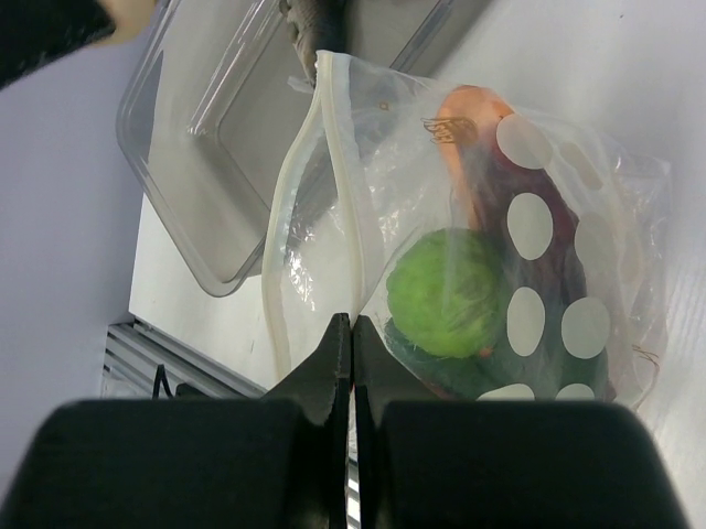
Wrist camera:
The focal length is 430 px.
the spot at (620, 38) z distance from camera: 31.6 cm
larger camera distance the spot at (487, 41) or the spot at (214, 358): the spot at (214, 358)
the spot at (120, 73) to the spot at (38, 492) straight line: 74.5 cm
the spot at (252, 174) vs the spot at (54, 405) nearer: the spot at (252, 174)
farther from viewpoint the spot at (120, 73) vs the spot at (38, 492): the spot at (120, 73)
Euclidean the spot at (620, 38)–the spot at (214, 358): 54.7 cm
